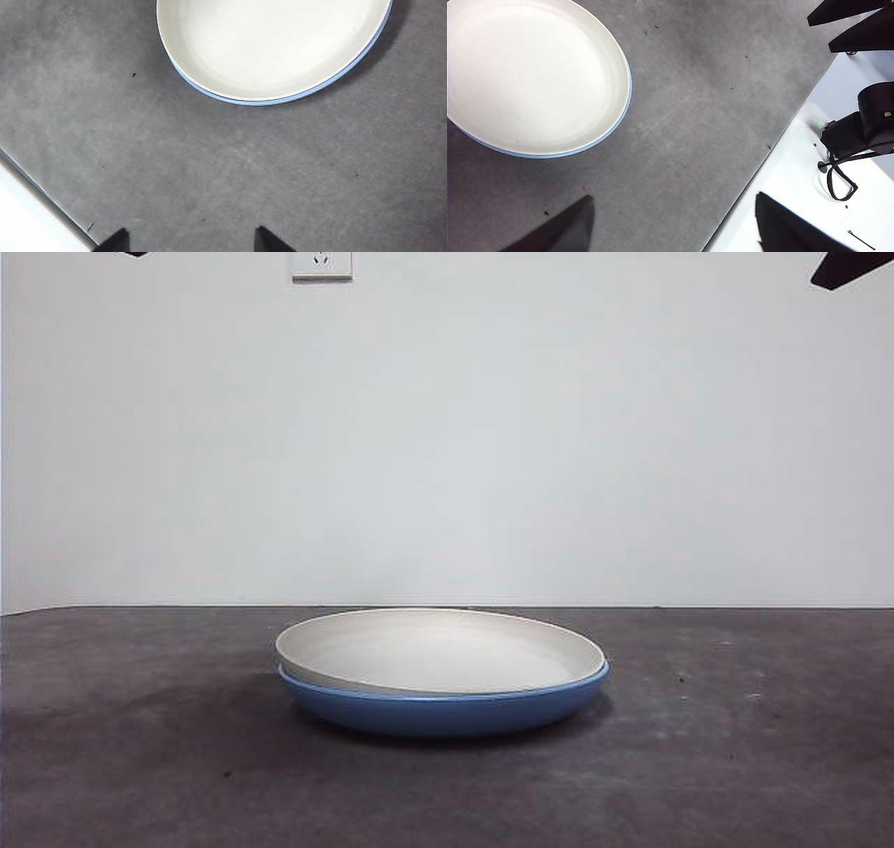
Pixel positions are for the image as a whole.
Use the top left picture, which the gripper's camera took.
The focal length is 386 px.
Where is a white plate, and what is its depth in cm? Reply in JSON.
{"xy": [278, 14], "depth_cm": 34.9}
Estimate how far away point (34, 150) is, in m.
0.419
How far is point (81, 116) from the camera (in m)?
0.410
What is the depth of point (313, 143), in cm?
31.7
